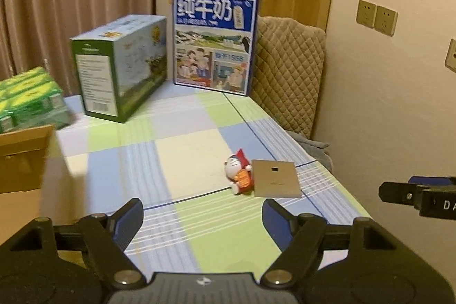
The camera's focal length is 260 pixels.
From the blue picture carton located at column 214, row 25 to the red cat-hooded toy figurine located at column 238, row 167 it is forty centimetres.
Along its longest axis, the red cat-hooded toy figurine located at column 238, row 167 measures seven centimetres.
A grasp on the red cat-hooded toy figurine located at column 238, row 167 requires a jaw opening of about five centimetres.
Comparing how far the red cat-hooded toy figurine located at column 238, row 167 and the blue picture carton located at column 214, row 25 are from the camera, the farther is the blue picture carton.
